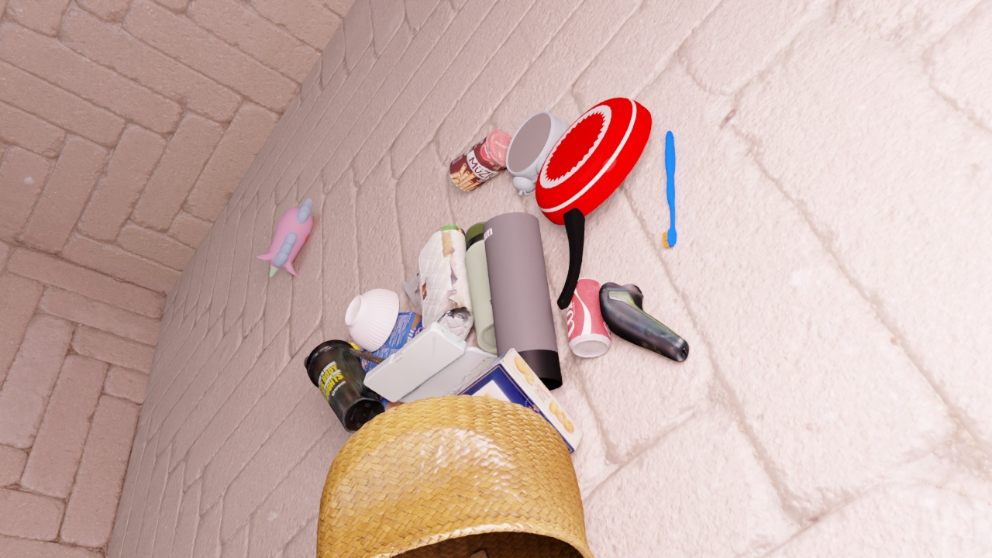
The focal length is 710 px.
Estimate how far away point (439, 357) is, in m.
1.09
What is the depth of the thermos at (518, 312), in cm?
98.5
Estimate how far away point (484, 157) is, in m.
1.27
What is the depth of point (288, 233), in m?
1.98
